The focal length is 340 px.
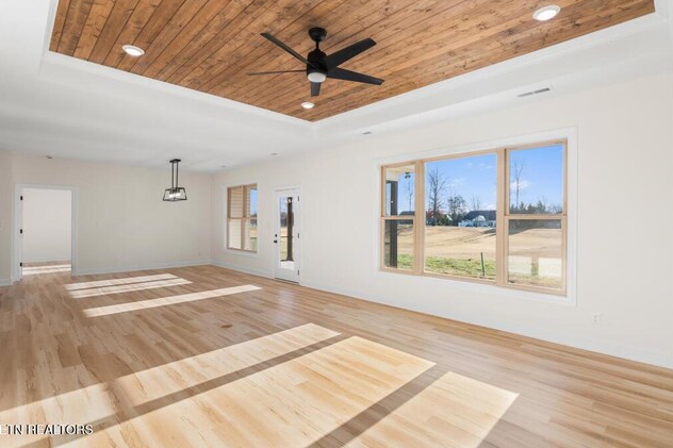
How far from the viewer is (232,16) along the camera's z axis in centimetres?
267

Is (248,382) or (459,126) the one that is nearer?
(248,382)

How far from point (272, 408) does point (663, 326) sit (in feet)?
12.1

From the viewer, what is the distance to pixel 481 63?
11.7ft

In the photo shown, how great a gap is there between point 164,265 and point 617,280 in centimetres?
982

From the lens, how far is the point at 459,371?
10.1ft

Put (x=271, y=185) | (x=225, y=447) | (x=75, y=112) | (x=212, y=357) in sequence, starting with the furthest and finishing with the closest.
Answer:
(x=271, y=185) → (x=75, y=112) → (x=212, y=357) → (x=225, y=447)

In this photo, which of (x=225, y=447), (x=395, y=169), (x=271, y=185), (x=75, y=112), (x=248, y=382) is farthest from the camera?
(x=271, y=185)

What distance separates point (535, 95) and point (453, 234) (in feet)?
6.75

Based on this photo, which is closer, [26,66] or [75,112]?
[26,66]

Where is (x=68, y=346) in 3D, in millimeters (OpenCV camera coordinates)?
(-2893, 1323, 3626)

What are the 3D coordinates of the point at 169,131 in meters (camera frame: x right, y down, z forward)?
(-2.62, -1.46, 5.29)

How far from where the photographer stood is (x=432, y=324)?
4483 millimetres

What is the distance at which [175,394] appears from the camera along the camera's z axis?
8.74 feet

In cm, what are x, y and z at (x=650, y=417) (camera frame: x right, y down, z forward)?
(223, 138, 240)

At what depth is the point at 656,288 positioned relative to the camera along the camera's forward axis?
326 cm

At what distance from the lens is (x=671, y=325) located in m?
3.18

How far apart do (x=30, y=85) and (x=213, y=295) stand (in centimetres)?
392

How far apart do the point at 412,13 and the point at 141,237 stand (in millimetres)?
8957

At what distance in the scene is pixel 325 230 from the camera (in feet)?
21.5

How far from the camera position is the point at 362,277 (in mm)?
5890

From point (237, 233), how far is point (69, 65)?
6.33 m
